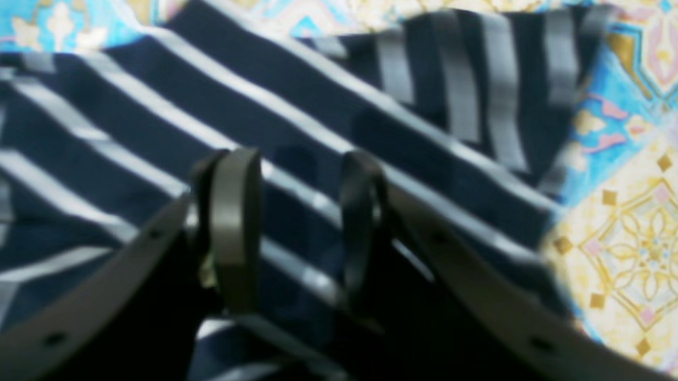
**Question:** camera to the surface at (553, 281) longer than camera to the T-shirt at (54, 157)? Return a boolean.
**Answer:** True

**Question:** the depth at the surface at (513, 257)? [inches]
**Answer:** 7.9 inches or so.

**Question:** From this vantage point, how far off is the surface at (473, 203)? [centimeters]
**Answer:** Depth: 19.9 centimeters.

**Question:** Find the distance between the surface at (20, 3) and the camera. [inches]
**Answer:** It's roughly 6.8 inches from the lens.

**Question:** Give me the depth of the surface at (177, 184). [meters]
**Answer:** It's roughly 0.160 meters from the lens.

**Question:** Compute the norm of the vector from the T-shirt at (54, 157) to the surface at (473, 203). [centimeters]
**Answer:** That's roughly 19.5 centimeters.

